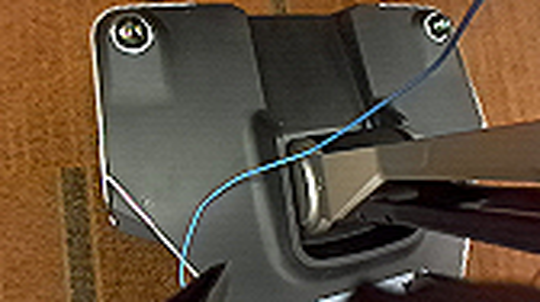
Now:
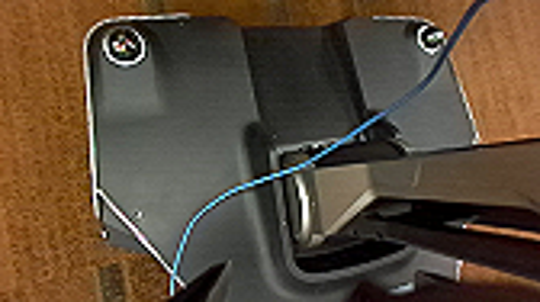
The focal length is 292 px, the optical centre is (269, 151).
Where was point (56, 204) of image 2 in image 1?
[25, 101]
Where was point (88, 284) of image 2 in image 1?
[50, 183]
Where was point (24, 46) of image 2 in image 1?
out of view
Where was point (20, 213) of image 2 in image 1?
out of view
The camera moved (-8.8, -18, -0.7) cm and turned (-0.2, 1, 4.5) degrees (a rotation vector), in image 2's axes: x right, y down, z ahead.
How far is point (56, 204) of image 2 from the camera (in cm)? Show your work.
Match in image 1: (25, 101)
Lens distortion: small
With the camera's turn undone = (25, 101) rotated by (0.2, -1, -4.5) degrees = (13, 119)
Parallax in y = 119 - 204 = -85 px
Pixels from centre = 119 - 151 = -32 px
Depth = (focal length × move down - pixels from centre × move ahead) / parallax = (292 × (-18) - (-32) × (-0.7)) / (-85) = (-5256 - 22.4) / (-85) = -5278.4 / (-85) = 62.1 cm
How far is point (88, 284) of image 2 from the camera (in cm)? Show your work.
Match in image 1: (50, 183)
Lens distortion: small
With the camera's turn undone = (50, 183) rotated by (0.2, -1, -4.5) degrees = (45, 200)
Parallax in y = 200 - 284 = -84 px
Pixels from centre = 200 - 151 = 49 px
Depth = (focal length × move down - pixels from centre × move ahead) / parallax = (292 × (-18) - 49 × (-0.7)) / (-84) = (-5256 - (-34.3)) / (-84) = -5221.7 / (-84) = 62.2 cm
